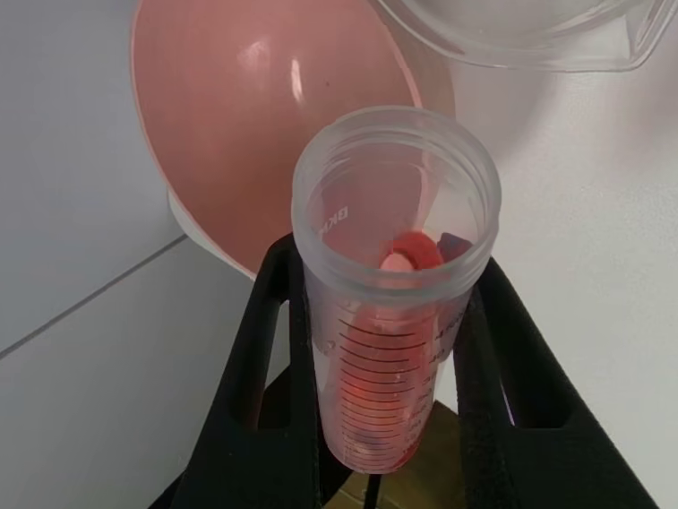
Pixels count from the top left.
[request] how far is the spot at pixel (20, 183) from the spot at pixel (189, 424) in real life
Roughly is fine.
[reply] It's about 40 cm.
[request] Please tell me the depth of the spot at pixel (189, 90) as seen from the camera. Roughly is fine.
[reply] Close to 27 cm.
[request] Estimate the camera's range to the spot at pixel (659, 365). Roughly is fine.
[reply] About 27 cm.
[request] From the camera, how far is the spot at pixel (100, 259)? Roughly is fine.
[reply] Maybe 39 cm.
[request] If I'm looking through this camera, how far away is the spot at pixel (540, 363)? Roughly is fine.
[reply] It's 9 cm away.
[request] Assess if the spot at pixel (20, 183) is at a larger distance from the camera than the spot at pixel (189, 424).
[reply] no
